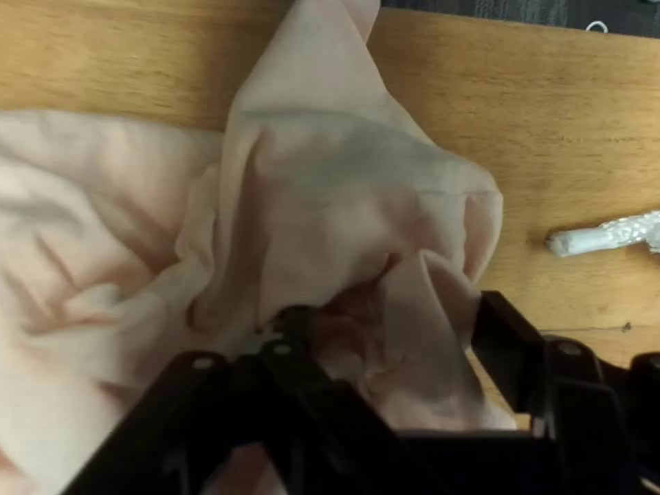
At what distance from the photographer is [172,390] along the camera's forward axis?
104 millimetres

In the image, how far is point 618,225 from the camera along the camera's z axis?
25.3cm

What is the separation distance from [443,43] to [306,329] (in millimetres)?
151

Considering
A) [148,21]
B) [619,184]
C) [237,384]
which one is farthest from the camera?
[619,184]

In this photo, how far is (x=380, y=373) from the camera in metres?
0.153

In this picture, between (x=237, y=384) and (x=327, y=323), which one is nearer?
(x=237, y=384)

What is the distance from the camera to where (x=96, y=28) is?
0.607 feet

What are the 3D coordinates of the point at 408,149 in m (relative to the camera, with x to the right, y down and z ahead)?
(0.026, -0.033, 0.171)

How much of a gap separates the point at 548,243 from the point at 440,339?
127 mm

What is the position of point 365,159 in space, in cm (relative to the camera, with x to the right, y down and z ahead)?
(1.1, -2.9, 16.5)

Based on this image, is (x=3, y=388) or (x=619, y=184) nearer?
(x=3, y=388)

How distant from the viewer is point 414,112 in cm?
22.3

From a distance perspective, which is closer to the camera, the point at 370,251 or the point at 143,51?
the point at 370,251

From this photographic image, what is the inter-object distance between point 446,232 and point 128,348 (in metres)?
0.106

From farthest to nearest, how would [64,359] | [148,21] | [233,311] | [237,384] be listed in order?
1. [148,21]
2. [233,311]
3. [64,359]
4. [237,384]

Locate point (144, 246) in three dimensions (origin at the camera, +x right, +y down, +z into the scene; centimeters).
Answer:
(-6.7, 0.0, 17.9)

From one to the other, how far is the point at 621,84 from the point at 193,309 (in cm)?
22.6

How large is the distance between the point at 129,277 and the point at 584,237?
205mm

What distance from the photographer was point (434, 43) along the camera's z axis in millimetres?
221

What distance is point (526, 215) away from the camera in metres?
0.246

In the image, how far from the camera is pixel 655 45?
0.253 metres

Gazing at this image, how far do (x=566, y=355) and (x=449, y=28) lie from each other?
0.156 metres

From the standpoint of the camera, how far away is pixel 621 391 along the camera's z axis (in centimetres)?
11.9
